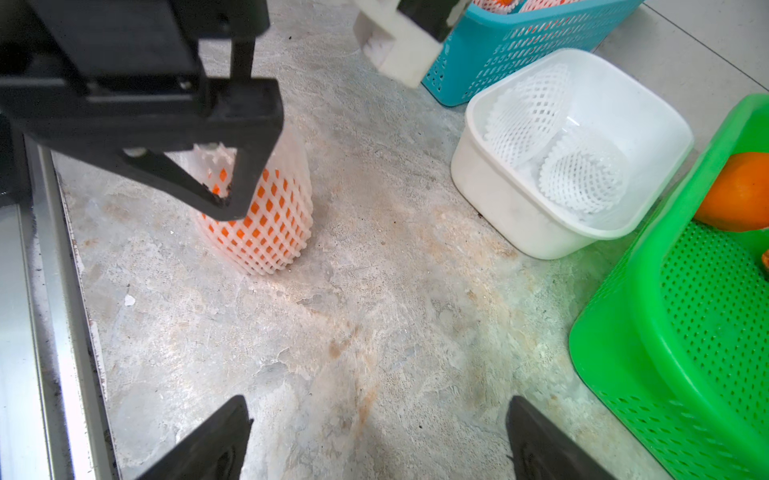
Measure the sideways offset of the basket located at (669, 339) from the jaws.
14.6 cm to the right, roughly.
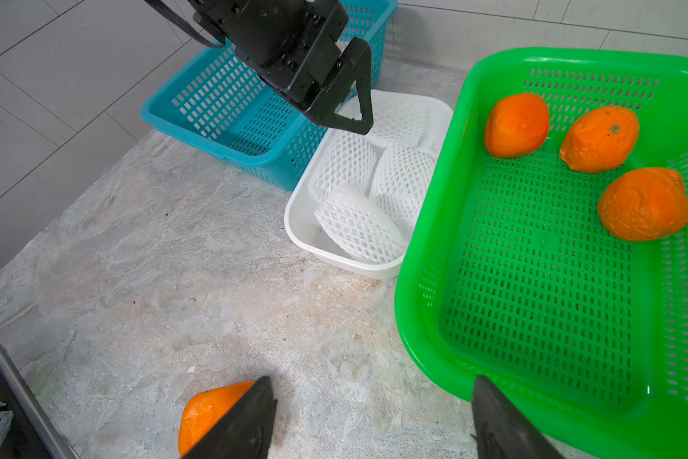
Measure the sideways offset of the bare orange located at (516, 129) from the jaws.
17.6 cm to the right, roughly.
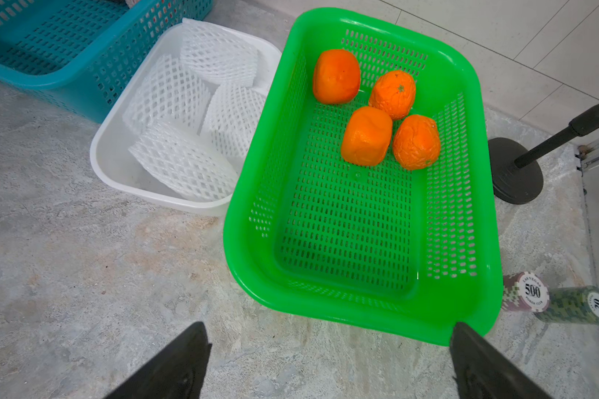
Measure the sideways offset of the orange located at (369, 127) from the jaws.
5.5 cm to the right, roughly.
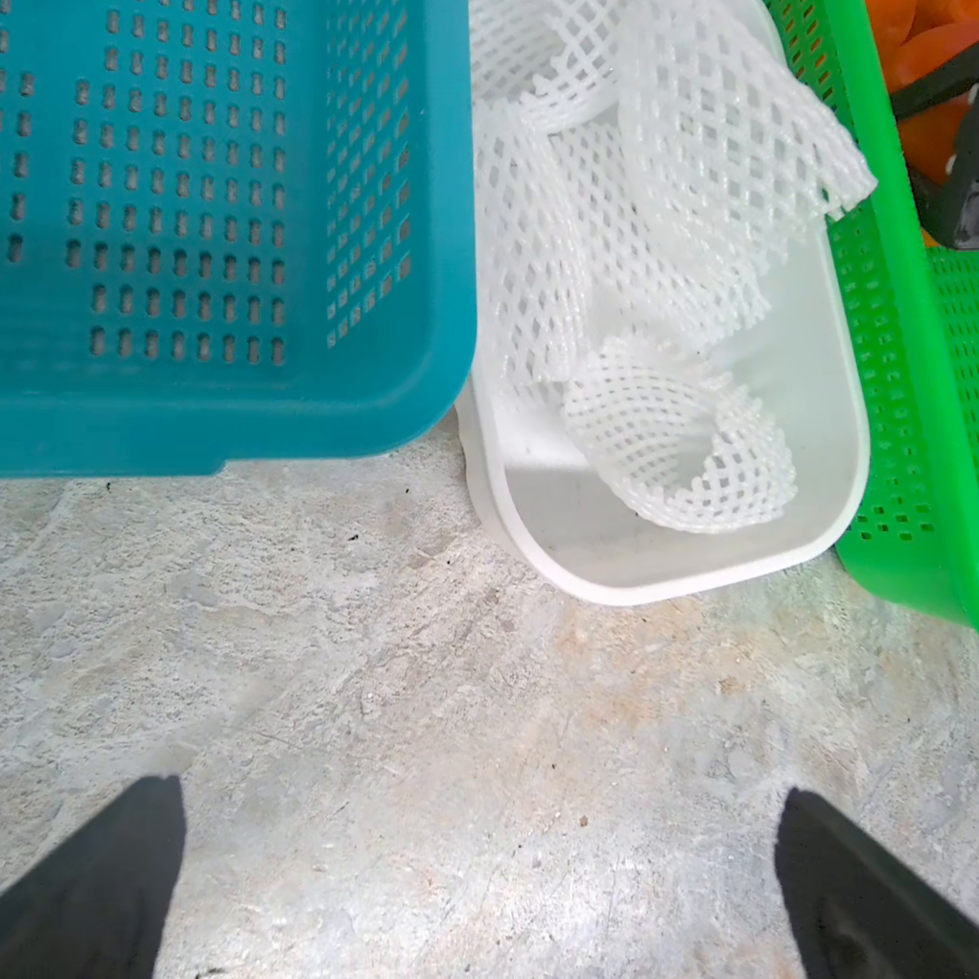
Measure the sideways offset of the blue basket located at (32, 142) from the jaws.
16.6 cm to the left, roughly.
